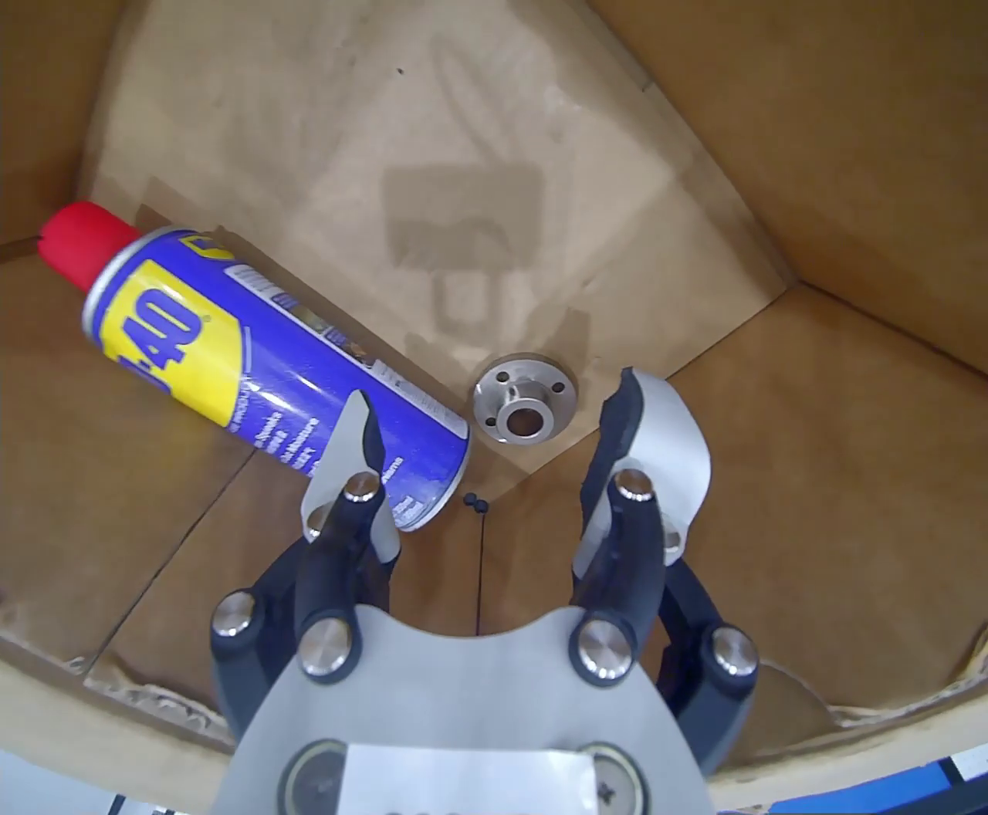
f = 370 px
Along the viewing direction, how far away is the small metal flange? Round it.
19 cm
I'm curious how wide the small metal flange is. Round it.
6 cm
